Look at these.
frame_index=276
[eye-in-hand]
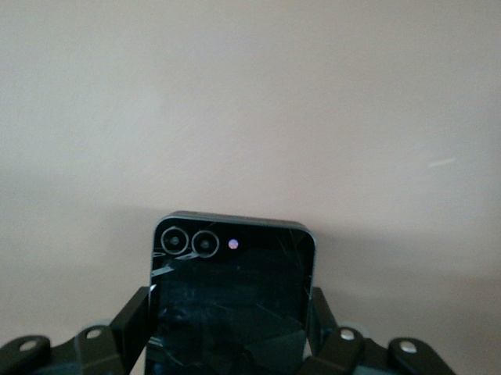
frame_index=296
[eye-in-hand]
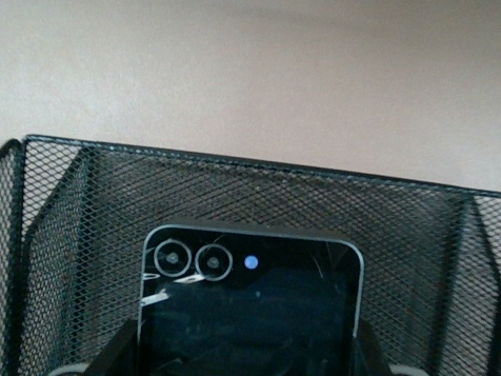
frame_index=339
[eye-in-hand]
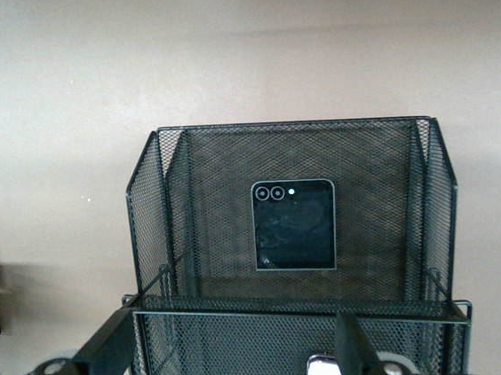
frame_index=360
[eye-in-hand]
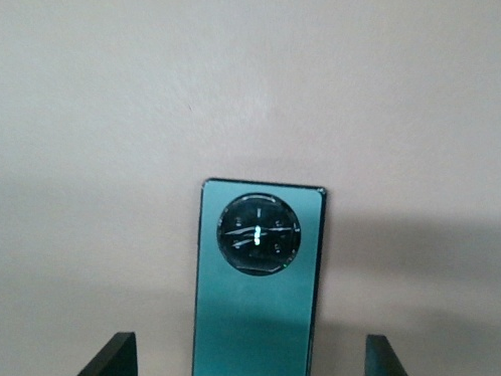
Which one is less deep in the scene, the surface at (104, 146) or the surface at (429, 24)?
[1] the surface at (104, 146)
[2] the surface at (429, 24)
2
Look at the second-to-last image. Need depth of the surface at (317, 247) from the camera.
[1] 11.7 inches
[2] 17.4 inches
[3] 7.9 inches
1
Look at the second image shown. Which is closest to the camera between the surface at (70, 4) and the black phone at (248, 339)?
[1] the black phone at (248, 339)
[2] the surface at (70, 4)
1
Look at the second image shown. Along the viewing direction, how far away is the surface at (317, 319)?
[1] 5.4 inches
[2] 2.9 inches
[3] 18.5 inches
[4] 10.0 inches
1
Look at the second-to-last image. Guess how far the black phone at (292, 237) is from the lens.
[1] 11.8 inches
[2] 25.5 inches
1
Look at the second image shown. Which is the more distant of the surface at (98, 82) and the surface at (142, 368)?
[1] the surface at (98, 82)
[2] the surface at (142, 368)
1
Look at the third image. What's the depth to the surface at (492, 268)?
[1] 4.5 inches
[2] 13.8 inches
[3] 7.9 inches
2
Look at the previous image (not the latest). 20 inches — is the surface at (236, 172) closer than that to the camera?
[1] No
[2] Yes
2
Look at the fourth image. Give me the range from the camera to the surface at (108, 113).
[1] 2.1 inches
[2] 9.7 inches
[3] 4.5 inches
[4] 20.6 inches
2
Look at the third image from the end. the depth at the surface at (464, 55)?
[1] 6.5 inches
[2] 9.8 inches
2
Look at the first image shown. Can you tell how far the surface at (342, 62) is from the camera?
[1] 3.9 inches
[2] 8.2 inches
2
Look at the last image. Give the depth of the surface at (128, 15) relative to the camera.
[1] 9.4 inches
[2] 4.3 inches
1
